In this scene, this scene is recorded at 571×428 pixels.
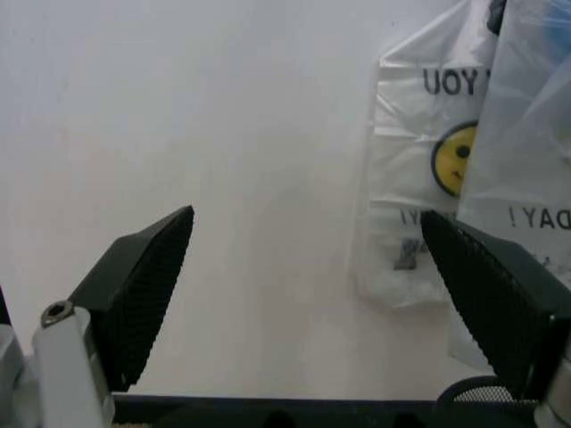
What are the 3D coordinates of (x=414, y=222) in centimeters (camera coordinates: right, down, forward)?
(22.3, 0.7, 48.9)

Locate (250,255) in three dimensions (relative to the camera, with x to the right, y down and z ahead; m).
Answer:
(-0.061, 0.054, 0.544)

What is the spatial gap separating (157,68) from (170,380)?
0.48 m

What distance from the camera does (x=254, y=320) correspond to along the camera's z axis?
0.58 metres

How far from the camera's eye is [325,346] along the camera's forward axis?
23.25 inches

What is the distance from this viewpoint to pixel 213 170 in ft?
1.66

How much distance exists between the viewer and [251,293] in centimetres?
56.5

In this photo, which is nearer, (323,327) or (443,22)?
(443,22)

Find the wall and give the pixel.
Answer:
[179,134]

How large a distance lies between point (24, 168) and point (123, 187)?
0.587ft

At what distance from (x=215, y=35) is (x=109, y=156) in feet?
0.81

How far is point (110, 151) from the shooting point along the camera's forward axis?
0.50 metres

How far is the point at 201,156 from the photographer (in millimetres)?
502

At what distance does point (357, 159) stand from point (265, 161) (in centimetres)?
15.7

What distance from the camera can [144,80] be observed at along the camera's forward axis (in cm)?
47.5

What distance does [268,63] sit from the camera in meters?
0.46
